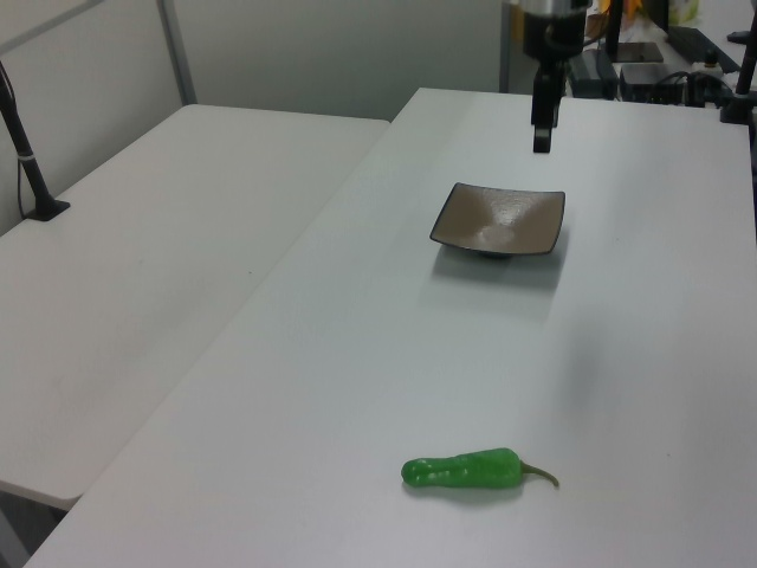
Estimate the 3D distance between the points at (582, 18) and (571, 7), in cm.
3.8
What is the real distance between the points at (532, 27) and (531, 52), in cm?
3.0
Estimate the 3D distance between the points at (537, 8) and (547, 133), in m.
0.150
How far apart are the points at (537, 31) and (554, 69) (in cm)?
5.0
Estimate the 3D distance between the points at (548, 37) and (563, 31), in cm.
1.9
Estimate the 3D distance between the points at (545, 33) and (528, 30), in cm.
2.6
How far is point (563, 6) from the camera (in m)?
0.845
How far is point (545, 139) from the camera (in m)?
0.923
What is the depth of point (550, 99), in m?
0.879
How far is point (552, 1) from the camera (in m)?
0.844
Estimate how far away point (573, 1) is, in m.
0.843
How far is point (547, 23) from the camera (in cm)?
86.8
